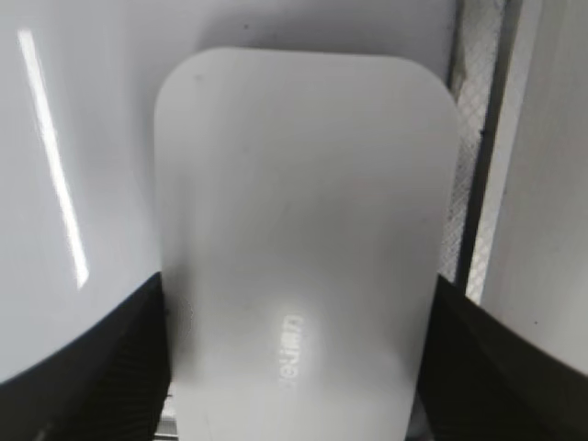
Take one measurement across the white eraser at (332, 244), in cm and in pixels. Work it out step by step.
Actual size ≈ 5.9 cm
Edge pixels: (163, 244), (440, 244)
Size in pixels = 440 − 163 = 277 px
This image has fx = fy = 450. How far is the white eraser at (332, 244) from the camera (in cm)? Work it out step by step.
Depth = focal length × actual size ÷ size in pixels = 450 × 5.9 ÷ 277 = 9.6 cm
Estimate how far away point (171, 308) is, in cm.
10.3
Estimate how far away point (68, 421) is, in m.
0.060
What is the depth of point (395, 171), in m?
0.090
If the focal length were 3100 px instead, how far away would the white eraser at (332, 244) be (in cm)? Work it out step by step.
Depth = focal length × actual size ÷ size in pixels = 3100 × 5.9 ÷ 277 = 66.0 cm
